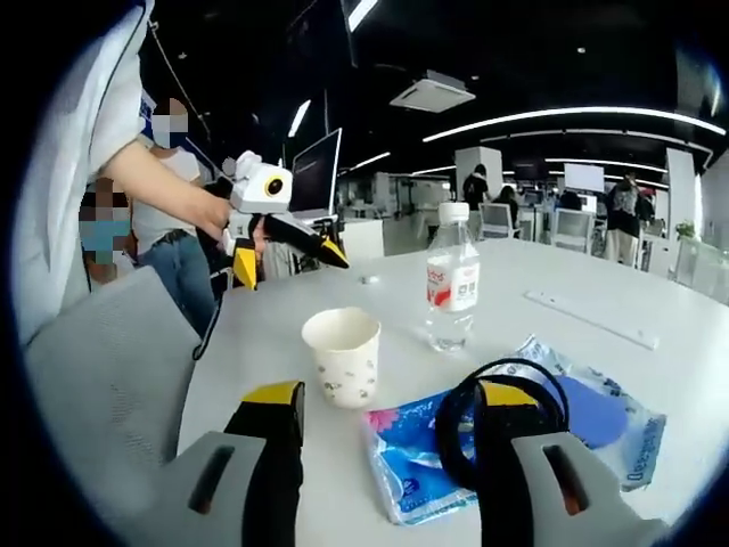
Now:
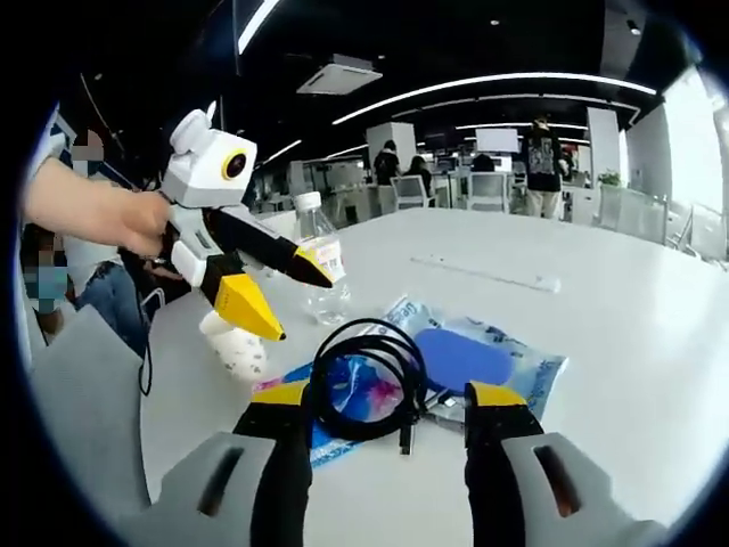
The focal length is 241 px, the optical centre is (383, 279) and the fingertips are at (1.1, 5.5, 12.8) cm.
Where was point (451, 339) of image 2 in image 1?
[576, 387]
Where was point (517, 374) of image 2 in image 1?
[630, 429]
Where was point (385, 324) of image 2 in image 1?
[536, 367]
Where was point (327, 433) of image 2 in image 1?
[454, 482]
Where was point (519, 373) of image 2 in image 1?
[632, 428]
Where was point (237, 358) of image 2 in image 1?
[345, 379]
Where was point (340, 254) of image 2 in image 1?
[477, 278]
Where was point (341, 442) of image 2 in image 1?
[465, 493]
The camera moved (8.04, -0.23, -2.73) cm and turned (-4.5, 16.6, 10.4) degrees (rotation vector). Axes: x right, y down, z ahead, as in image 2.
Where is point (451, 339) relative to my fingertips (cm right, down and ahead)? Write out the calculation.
Same point in image 1: (576, 387)
Lens distortion: too large to triangulate
Estimated depth ≈ 24.6 cm
Right of the camera ≈ 7.3 cm
Down from the camera ≈ 6.4 cm
Offset = (right, down, depth) − fingertips = (7.3, 6.4, 24.6) − (1.1, 5.5, 12.8) = (6.2, 0.9, 11.8) cm
Would the fingertips close on that exact spot? no
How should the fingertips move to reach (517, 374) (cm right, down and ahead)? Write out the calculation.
Same point in image 1: (630, 429)
Lens distortion: too large to triangulate
Estimated depth ≈ 18.5 cm
Right of the camera ≈ 12.4 cm
Down from the camera ≈ 8.8 cm
Offset = (right, down, depth) − fingertips = (12.4, 8.8, 18.5) − (1.1, 5.5, 12.8) = (11.3, 3.3, 5.7) cm
Would the fingertips close on that exact spot? no
